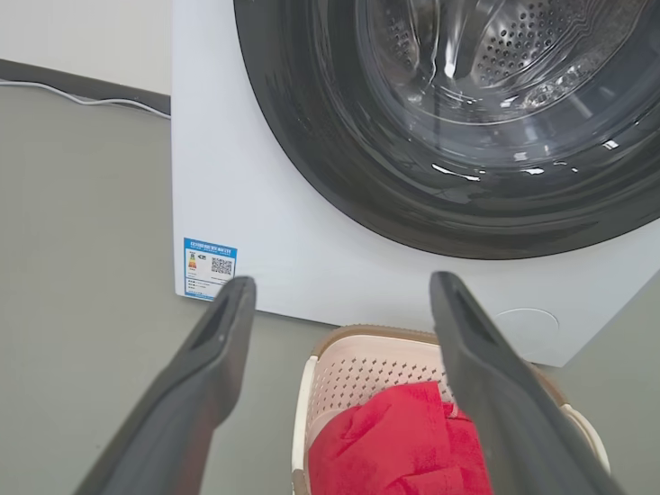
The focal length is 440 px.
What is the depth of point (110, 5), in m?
0.90
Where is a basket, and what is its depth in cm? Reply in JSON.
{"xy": [368, 359], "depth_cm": 49.8}
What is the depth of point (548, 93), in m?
0.44
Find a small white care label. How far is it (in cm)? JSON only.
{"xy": [208, 260], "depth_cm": 56.7}
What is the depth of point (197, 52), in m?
0.40
